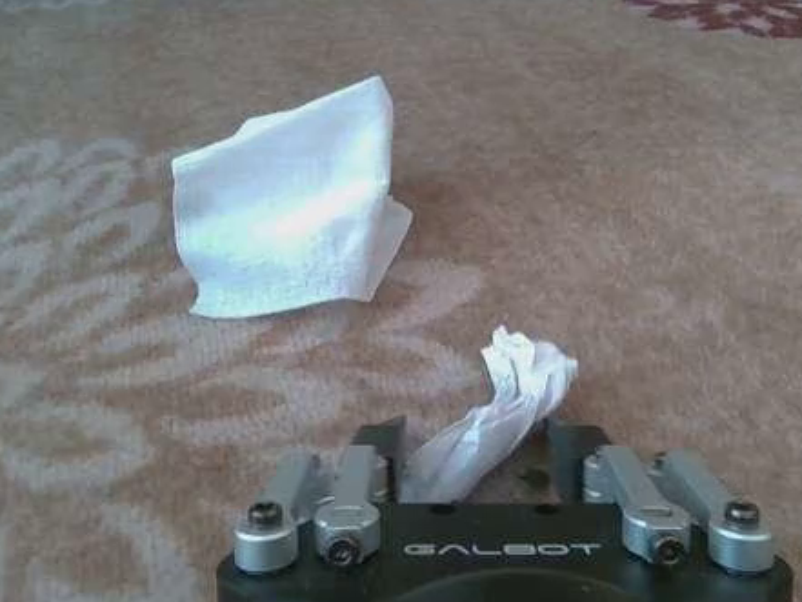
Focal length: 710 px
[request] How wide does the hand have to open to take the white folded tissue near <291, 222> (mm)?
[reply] About 88 millimetres.
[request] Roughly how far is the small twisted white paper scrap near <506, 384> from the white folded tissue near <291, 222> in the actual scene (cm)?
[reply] About 11.4 centimetres.
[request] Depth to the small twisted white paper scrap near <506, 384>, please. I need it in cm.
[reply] About 22.6 centimetres.
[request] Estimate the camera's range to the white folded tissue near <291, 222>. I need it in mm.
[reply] About 285 millimetres.
